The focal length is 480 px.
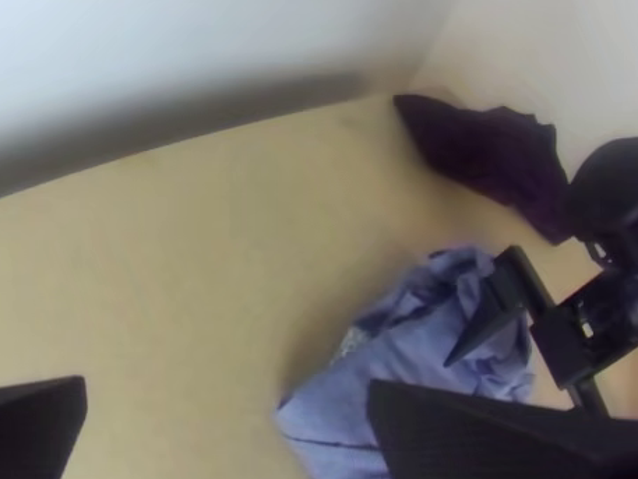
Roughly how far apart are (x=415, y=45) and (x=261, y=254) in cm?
83.4

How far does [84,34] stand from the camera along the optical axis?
50.9 cm

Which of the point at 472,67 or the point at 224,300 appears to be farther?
the point at 472,67

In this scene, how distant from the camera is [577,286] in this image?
672mm

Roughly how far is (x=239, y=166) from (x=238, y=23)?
0.284 m

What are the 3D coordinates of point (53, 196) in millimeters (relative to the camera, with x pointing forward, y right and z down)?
(423, -259, -46)

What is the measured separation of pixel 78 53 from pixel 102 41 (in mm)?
35

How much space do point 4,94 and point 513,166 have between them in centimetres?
69.6

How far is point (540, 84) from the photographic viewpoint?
1.014m

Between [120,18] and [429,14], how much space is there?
73.8cm

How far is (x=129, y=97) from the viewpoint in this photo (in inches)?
25.45

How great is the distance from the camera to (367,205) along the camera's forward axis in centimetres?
57.9

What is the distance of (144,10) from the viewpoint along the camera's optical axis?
54.5cm

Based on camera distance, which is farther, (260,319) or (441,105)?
(441,105)

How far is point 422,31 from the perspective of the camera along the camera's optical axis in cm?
105.8

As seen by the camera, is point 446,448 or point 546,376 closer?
point 446,448

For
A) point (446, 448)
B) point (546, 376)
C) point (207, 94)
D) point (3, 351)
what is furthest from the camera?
point (207, 94)

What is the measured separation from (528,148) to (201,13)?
0.521 metres

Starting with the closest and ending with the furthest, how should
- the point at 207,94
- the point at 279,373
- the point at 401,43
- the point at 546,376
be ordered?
the point at 279,373 → the point at 546,376 → the point at 207,94 → the point at 401,43

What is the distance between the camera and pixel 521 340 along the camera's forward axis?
412 mm

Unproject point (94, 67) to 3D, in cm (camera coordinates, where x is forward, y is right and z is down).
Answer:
(56.0, -28.8, -23.5)

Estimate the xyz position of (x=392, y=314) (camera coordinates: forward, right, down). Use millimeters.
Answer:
(449, 71, 70)

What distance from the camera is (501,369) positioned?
0.405 m
